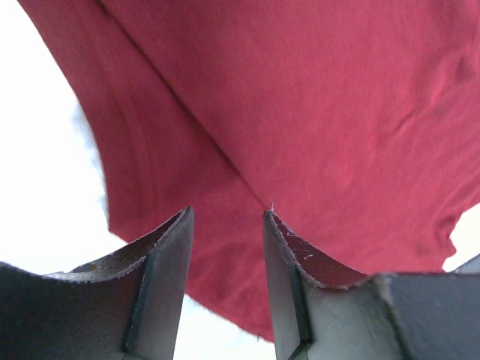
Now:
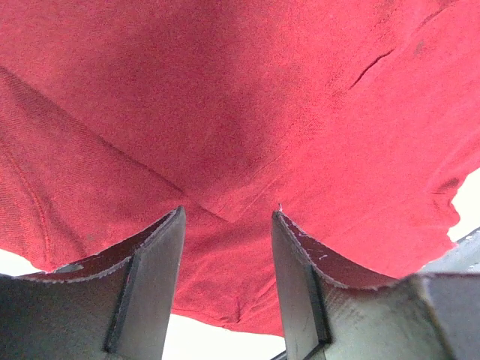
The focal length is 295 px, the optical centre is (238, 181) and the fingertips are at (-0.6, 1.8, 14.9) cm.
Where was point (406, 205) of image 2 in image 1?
[415, 235]
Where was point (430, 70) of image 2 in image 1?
[443, 127]
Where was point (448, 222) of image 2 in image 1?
[446, 253]
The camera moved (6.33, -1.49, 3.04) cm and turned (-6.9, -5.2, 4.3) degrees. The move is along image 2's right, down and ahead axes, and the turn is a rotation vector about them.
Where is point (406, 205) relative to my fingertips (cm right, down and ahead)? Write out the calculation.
Match in image 1: (415, 235)
Lens distortion: small
With the camera's turn undone = (415, 235) rotated by (6.9, 5.2, -4.3) degrees = (454, 186)
Shift in x = 454 - 406 = 48 px
Pixels from centre = 454 - 238 = 216 px
Depth = (focal length × move right - pixels from centre × move ahead) / shift = (295 × 6.33 - 216 × 3.04) / 48 = (1867.35 - 656.64) / 48 = 1210.71 / 48 = 25.2 cm
Right of the camera ≈ 14.5 cm
Down from the camera ≈ 2.0 cm
Offset = (right, down, depth) - fingertips = (14.5, 2.0, 25.2) - (-0.6, 1.8, 14.9) = (15.1, 0.2, 10.3) cm
Between the fingers? no
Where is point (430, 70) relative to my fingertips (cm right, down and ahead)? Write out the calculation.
Match in image 1: (443, 127)
Lens distortion: small
With the camera's turn undone = (443, 127) rotated by (6.9, 5.2, -4.3) degrees = (487, 66)
Shift in x = 487 - 430 = 57 px
Pixels from centre = 487 - 238 = 249 px
Depth = (focal length × move right - pixels from centre × move ahead) / shift = (295 × 6.33 - 249 × 3.04) / 57 = (1867.35 - 756.96) / 57 = 1110.39 / 57 = 19.5 cm
Right of the camera ≈ 12.9 cm
Down from the camera ≈ -7.5 cm
Offset = (right, down, depth) - fingertips = (12.9, -7.5, 19.5) - (-0.6, 1.8, 14.9) = (13.5, -9.3, 4.6) cm
Between the fingers? no
